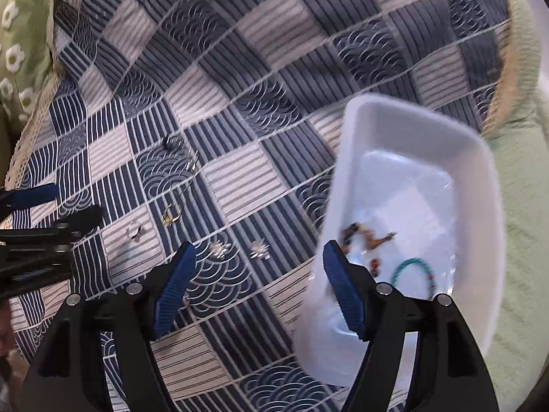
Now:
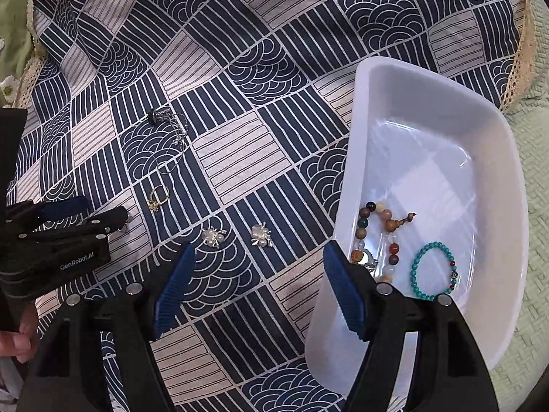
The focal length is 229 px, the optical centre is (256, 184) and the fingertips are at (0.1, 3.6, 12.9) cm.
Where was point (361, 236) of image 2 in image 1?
[346, 252]
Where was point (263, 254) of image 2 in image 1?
[261, 265]
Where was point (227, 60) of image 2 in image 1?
[235, 94]
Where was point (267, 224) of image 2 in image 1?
[265, 239]
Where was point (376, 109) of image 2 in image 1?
[363, 141]
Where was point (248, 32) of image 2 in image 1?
[253, 70]
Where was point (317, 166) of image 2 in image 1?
[310, 192]
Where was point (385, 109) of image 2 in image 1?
[372, 140]
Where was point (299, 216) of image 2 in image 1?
[293, 234]
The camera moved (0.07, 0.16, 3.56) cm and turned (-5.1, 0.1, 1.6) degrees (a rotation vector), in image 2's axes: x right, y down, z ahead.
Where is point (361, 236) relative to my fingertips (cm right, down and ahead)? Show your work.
In image 1: (346, 252)
Lens distortion: large, but it mostly cancels out here
Without the rotation = (346, 252) rotated by (5.1, -0.1, -1.6) degrees = (345, 228)
Disparity in x = 345 - 361 = -16 px
Pixels from centre = 345 - 256 = 89 px
Depth = (focal length · move right - pixels from centre · move ahead) / disparity = (229 · 0.07 - 89 · 3.56) / (-16) = (16.03 - 316.84) / (-16) = -300.81 / (-16) = 18.8 cm
Right of the camera ≈ 9.5 cm
Down from the camera ≈ 4.8 cm
From the fingertips = (right, down, depth) - fingertips = (9.5, 4.8, 18.8) - (0.1, 3.6, 12.9) = (9.4, 1.2, 5.9) cm
Between the fingers? no
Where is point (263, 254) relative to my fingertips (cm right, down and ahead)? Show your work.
In image 1: (261, 265)
Lens distortion: too large to triangulate
Depth by eye ≈ 18.5 cm
Right of the camera = (x - centre x) · depth / focal length = (263 - 256) · 18.5 / 229 = 0.6 cm
Down from the camera = (y - centre y) · depth / focal length = (254 - 184) · 18.5 / 229 = 5.7 cm
From the fingertips = (right, down, depth) - fingertips = (0.6, 5.7, 18.5) - (0.1, 3.6, 12.9) = (0.5, 2.1, 5.6) cm
Between the fingers? no
